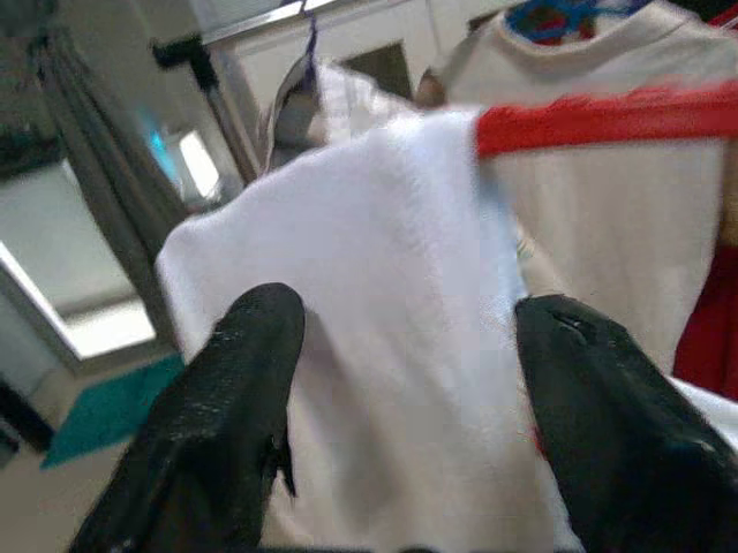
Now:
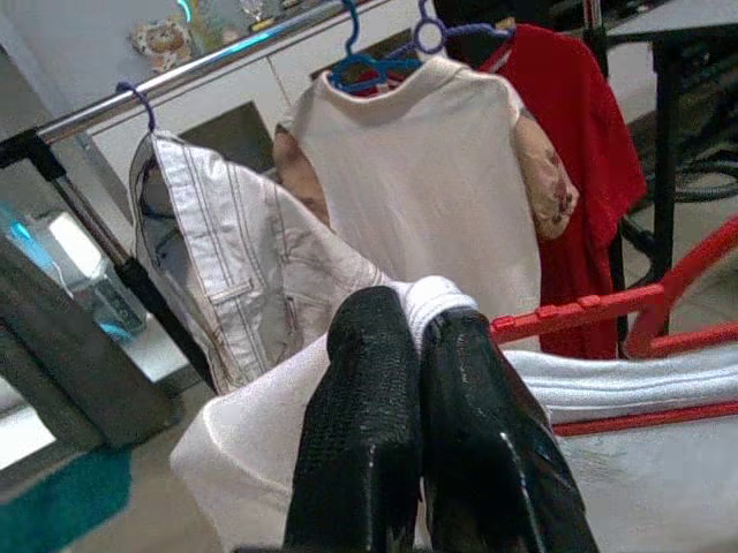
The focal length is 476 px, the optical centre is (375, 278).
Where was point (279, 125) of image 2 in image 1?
[429, 70]
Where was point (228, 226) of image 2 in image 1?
hidden
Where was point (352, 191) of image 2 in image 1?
hidden
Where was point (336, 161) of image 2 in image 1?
hidden
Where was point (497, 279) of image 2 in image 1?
[645, 283]
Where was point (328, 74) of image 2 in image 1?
[503, 17]
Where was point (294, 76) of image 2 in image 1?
[452, 20]
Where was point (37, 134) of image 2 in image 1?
[201, 42]
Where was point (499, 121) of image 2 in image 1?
hidden
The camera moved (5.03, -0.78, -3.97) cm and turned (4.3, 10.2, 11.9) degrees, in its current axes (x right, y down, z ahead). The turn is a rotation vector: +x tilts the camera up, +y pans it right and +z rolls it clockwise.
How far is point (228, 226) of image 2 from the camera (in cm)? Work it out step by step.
Same point in image 1: hidden, so can't triangulate
Depth by eye ≈ 51.6 cm
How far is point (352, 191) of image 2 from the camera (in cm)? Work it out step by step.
Same point in image 1: hidden, so can't triangulate
Depth by eye ≈ 67.7 cm
